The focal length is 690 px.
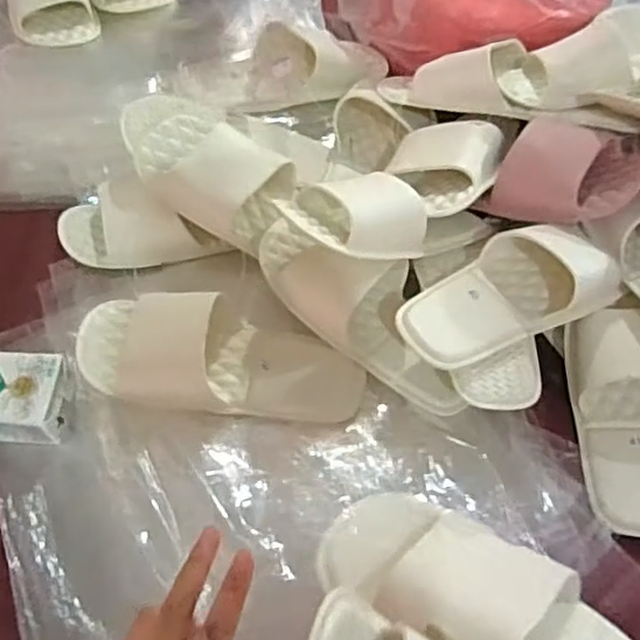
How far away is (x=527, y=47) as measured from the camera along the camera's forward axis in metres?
0.72

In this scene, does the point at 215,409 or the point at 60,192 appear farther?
the point at 60,192

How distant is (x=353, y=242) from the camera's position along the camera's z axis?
0.54m

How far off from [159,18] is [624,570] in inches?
30.69

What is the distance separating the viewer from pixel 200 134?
644 mm

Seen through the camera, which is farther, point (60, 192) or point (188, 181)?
point (60, 192)

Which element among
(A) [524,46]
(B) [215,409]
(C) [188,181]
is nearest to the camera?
(B) [215,409]

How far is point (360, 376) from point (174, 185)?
234mm

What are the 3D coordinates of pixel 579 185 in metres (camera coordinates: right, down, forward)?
(0.225, -0.114, 0.586)

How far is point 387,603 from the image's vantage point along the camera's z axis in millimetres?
402

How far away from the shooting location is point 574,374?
58.8cm

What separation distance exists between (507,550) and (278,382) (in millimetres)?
234

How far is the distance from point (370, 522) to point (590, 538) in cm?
18.9

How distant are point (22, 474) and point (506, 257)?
1.432 ft

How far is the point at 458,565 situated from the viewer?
1.319 feet

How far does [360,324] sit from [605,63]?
0.33m

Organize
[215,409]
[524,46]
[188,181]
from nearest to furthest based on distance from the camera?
[215,409] < [188,181] < [524,46]

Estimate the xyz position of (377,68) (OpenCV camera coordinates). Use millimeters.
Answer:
(68, -282, 791)

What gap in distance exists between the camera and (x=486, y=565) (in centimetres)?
40.4

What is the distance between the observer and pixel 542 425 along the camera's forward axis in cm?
57.9

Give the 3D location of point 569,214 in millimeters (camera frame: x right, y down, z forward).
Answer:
(215, -89, 583)

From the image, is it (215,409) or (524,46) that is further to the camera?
(524,46)

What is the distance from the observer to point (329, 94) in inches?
29.87
